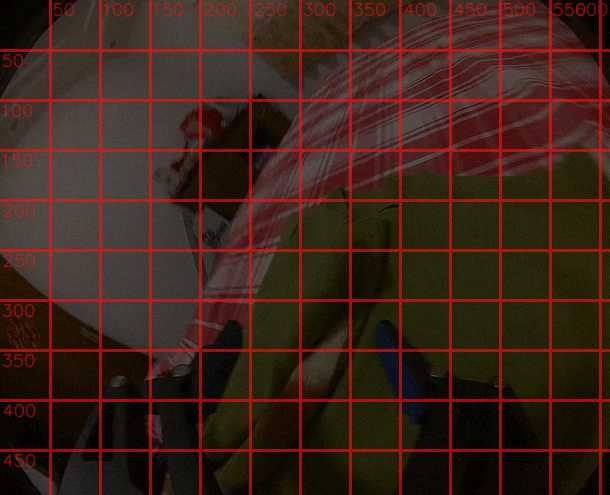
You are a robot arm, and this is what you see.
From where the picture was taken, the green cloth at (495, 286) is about 92 mm away.
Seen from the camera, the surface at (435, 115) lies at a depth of 206 mm.
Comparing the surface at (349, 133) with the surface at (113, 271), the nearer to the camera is the surface at (349, 133).
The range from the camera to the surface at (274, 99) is 1865 mm.
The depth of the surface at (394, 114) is 269 mm.
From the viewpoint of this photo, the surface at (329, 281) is 137 mm away.
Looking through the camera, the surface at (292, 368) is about 143 mm away.
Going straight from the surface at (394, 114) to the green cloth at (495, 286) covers 286 mm.
